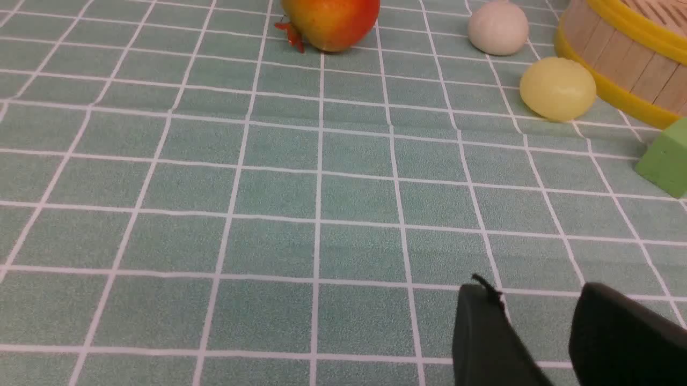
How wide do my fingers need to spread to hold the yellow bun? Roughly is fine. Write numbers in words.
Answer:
fifty-three millimetres
